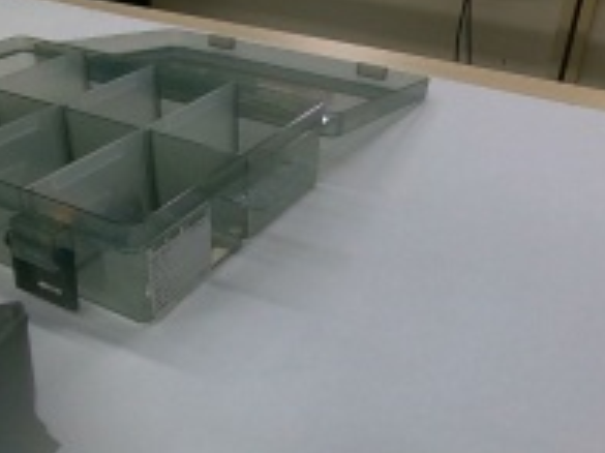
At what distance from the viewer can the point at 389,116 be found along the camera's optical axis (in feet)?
1.312

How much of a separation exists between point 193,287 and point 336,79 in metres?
0.235

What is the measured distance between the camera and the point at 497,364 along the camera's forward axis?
217 mm

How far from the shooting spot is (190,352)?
0.723 ft

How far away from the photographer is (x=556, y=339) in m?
0.229

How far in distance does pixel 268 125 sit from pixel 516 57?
135.7 centimetres

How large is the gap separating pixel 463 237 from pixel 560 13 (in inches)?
53.45

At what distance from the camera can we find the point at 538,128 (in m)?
0.387

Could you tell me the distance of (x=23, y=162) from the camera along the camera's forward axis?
0.929ft

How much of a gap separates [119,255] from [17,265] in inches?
1.73

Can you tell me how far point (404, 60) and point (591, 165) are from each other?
0.244 m

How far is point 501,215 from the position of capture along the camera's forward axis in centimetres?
30.2

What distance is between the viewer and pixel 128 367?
213 mm

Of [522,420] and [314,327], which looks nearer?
[522,420]

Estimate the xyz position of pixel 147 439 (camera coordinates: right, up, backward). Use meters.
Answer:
(-0.044, -0.061, -0.188)

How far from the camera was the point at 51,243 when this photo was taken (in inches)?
8.75

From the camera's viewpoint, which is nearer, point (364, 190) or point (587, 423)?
point (587, 423)

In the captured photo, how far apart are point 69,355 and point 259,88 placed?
154 millimetres

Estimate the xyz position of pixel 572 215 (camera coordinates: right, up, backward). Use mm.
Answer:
(120, 5, -303)

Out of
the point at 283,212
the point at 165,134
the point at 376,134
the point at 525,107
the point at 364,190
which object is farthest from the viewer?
the point at 525,107

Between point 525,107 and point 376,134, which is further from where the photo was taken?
point 525,107

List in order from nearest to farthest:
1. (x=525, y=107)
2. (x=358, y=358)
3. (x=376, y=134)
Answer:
(x=358, y=358), (x=376, y=134), (x=525, y=107)

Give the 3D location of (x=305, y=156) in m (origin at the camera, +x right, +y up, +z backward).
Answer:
(0.001, 0.030, -0.300)
